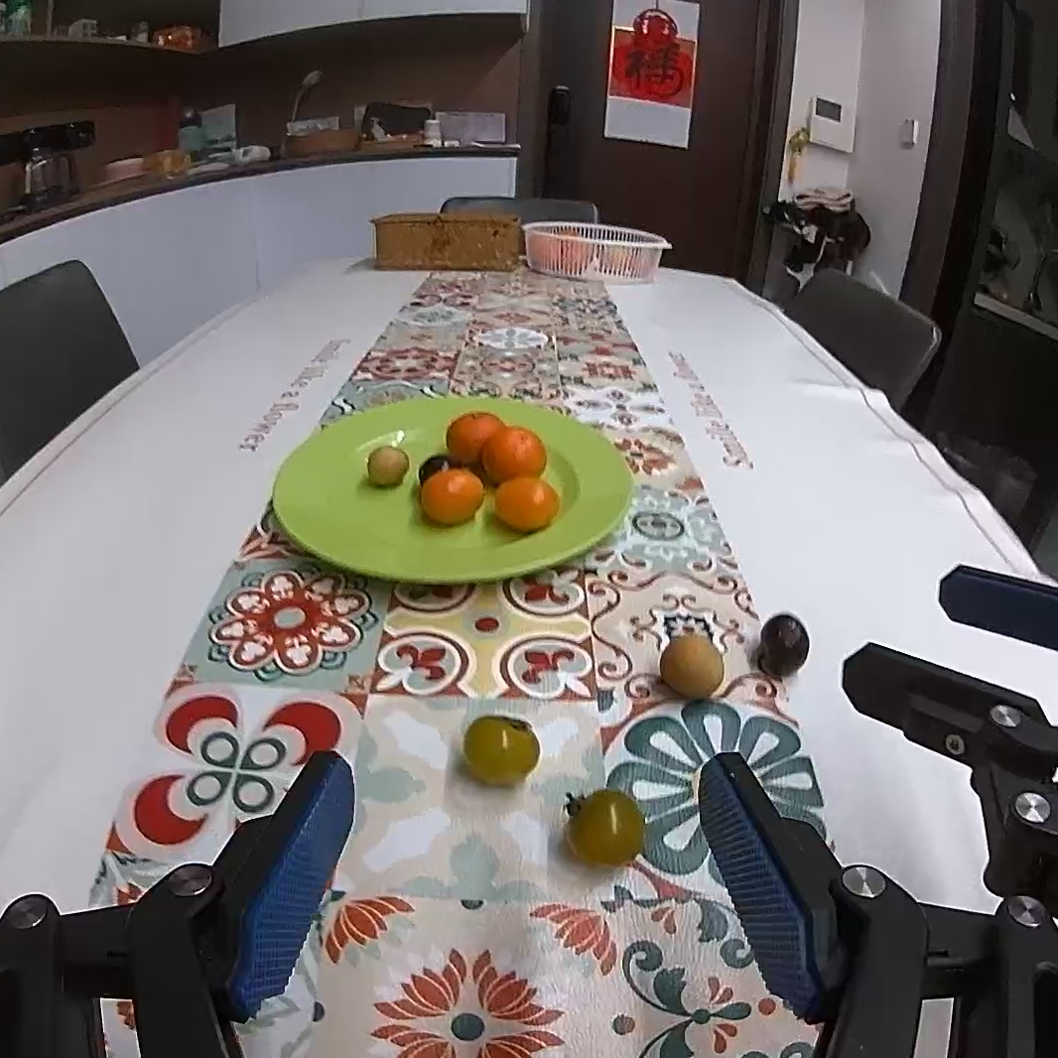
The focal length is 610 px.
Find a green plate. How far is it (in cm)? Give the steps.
Location: (359, 526)
Edge pixels: (273, 490), (630, 490)
Size in pixels = 630 - 273 = 357 px
True size: about 21.7 cm
Depth = focal length * true size / size in pixels = 610 * 21.7 / 357 = 37.1 cm
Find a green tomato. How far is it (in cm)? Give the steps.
Location: (502, 745)
Edge pixels: (463, 744), (538, 759)
Size in pixels = sqrt((538 - 463)^2 + (759 - 744)^2) = 76 px
True size: about 2.8 cm
Depth = focal length * true size / size in pixels = 610 * 2.8 / 76 = 22.5 cm
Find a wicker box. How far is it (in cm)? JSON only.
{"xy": [463, 239], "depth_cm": 92.5}
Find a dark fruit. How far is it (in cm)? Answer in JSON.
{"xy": [783, 638], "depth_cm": 27.1}
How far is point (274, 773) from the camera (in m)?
0.225
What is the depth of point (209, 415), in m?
0.480
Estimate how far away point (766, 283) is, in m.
2.036
